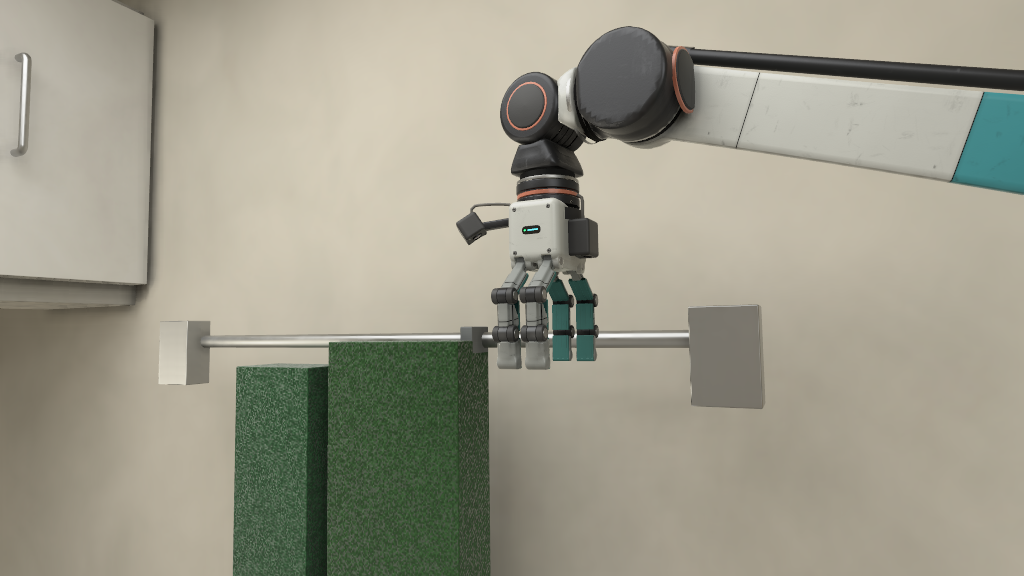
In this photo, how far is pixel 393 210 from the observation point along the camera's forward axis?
1.187 m

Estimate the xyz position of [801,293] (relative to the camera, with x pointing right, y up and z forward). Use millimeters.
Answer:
(417, -8, 863)

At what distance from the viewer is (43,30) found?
130.9 cm

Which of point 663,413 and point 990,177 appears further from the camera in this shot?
point 663,413

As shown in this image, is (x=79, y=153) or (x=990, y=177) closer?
(x=990, y=177)

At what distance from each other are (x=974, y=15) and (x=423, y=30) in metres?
0.888

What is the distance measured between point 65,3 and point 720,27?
141.5cm

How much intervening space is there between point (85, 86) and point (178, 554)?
1.107m

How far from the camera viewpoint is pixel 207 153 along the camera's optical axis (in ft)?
4.716

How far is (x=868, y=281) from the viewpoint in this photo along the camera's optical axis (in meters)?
0.827

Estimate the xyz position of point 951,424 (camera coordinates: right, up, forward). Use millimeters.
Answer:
(570, -177, 778)

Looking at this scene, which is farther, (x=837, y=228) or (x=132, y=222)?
(x=132, y=222)

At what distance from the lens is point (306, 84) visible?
1.309 metres

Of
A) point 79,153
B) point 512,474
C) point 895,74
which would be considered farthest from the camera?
point 79,153

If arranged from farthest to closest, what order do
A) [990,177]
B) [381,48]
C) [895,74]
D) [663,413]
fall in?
[381,48]
[663,413]
[895,74]
[990,177]

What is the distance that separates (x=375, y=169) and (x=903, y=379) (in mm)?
970

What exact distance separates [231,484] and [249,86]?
2.975ft

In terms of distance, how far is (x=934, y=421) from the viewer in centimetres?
78.6

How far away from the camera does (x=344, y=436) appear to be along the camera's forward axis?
0.893 metres

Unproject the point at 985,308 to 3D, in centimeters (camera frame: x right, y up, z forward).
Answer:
(60.8, -2.6, 76.9)

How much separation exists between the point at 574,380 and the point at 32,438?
1634mm

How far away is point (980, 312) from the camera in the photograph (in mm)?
771

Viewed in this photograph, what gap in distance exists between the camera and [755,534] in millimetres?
871
